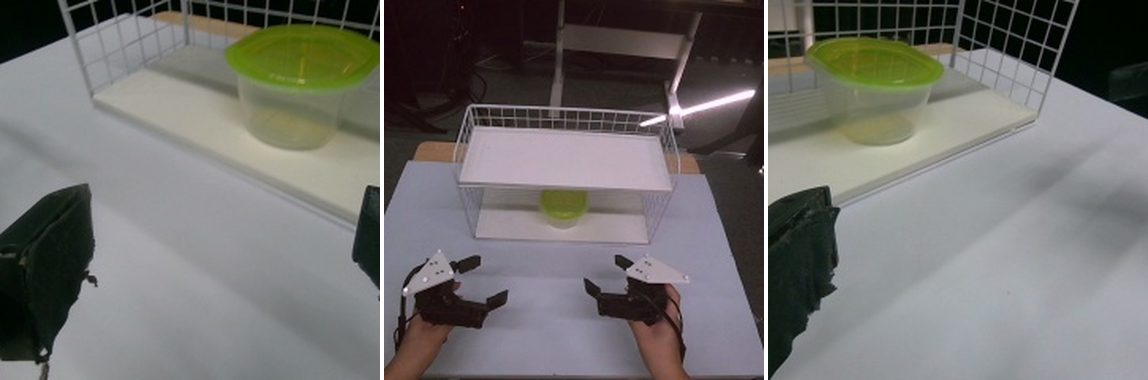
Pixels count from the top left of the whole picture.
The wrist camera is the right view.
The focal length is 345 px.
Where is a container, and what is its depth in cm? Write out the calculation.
Position in the image: (873, 89)
Edges: (808, 50), (914, 112)
Apparent size = sqrt((914 - 808)^2 + (112 - 50)^2) = 123 px
True size: about 9.5 cm
Distance from the camera = focal length * true size / apparent size = 345 * 9.5 / 123 = 26.6 cm
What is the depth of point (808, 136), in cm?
28.5
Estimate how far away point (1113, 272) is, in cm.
25.5
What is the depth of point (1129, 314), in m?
0.227
